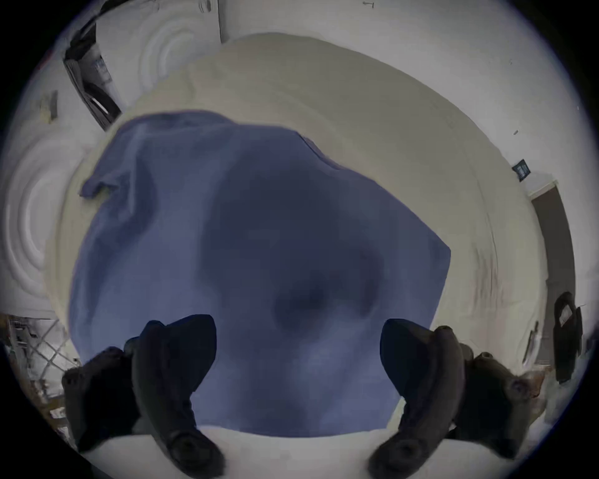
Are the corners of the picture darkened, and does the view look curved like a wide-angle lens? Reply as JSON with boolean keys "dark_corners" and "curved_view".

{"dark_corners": true, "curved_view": true}

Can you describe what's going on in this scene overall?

A wide-angle view looks down on a blue cloth spread over a pale, rounded surface. Two dark gripper fingers reach in from the bottom left and bottom right. Around the edges are whitish surroundings with a few dark objects and a wire grid at the lower left.

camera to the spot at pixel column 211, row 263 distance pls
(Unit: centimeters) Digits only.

13.4

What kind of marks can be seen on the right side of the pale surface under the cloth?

Faint reddish-brown and dark streaks

